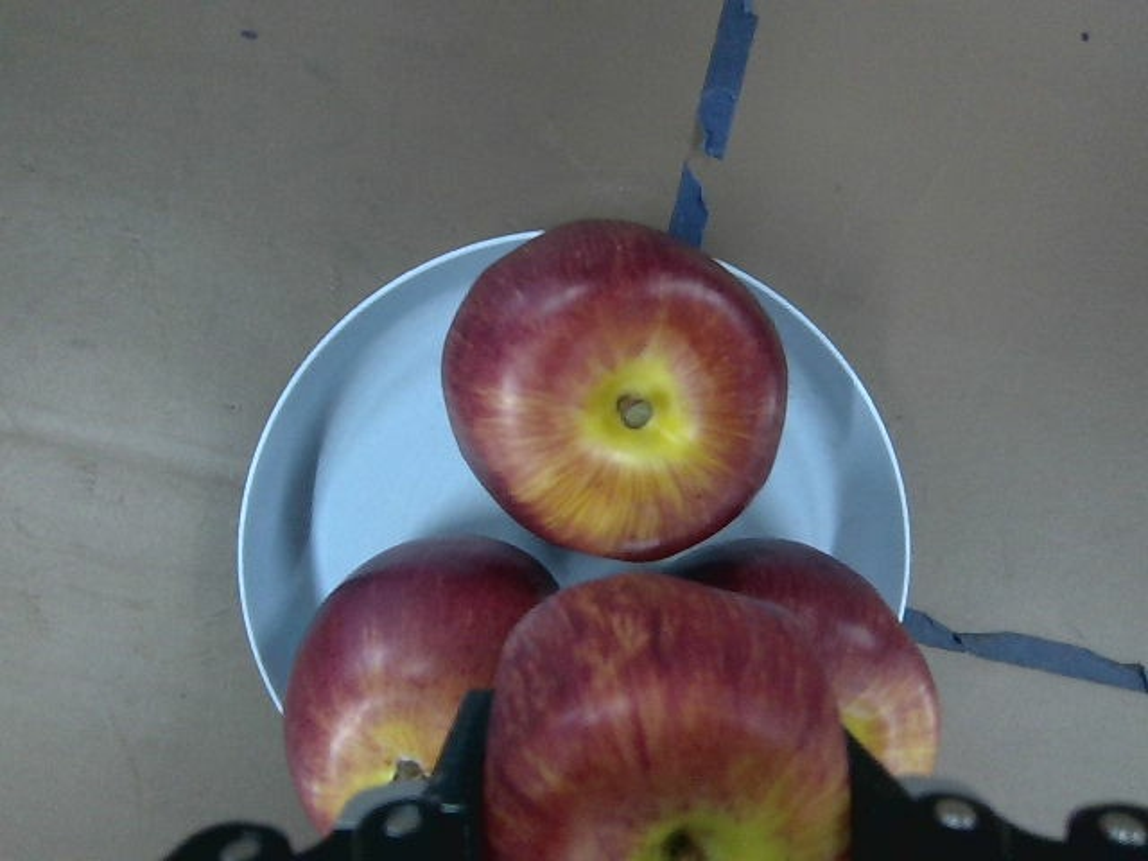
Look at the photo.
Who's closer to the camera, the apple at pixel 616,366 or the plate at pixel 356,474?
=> the apple
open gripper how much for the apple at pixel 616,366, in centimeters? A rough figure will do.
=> 7 cm
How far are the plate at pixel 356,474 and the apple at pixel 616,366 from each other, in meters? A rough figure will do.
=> 0.10 m
